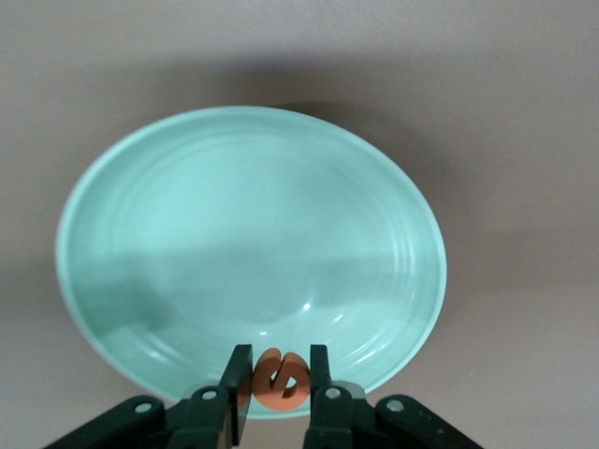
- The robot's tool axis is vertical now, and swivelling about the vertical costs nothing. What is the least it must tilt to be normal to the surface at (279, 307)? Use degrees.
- approximately 2°
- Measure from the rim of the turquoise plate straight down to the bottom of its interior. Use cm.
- approximately 2 cm
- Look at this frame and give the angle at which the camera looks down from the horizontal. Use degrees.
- approximately 63°
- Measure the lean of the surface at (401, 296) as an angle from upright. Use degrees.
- approximately 58°
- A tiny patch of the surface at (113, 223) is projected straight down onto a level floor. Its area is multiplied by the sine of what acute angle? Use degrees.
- approximately 58°
